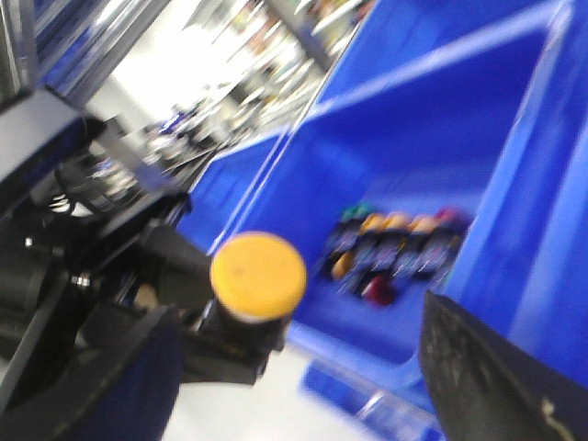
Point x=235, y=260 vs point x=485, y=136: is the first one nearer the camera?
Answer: Yes.
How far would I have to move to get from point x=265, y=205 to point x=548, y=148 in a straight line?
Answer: Around 17.1 inches.
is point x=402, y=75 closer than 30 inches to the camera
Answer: Yes.
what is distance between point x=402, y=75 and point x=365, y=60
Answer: Around 11.2 inches.
